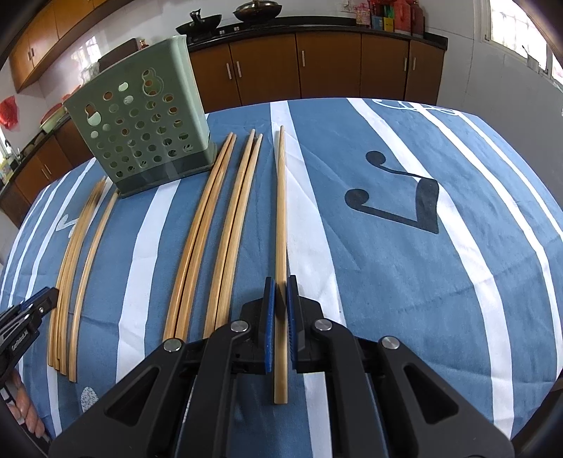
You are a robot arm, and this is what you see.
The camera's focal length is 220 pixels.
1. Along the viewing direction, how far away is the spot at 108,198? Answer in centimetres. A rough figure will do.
22 centimetres
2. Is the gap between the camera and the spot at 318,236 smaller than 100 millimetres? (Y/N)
N
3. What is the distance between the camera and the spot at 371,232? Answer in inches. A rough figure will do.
6 inches
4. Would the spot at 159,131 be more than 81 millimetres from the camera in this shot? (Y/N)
Y
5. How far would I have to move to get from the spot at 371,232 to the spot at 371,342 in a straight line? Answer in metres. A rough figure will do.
0.09 metres
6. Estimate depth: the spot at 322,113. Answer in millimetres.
274 millimetres
